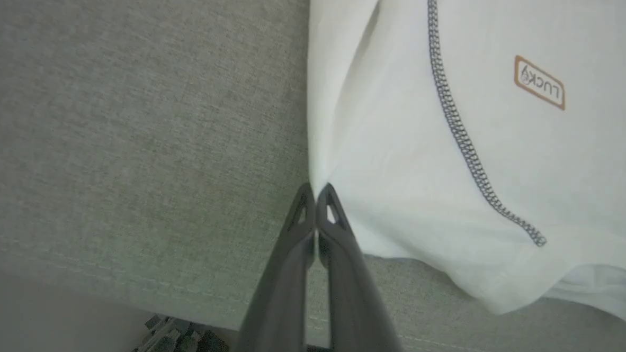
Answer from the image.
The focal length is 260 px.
| the surface at [538, 41] camera range | 16 centimetres |
| the surface at [447, 295] distance from lens | 16 centimetres |
| the surface at [244, 232] camera range | 12 centimetres |
| the surface at [244, 268] camera depth | 12 centimetres |
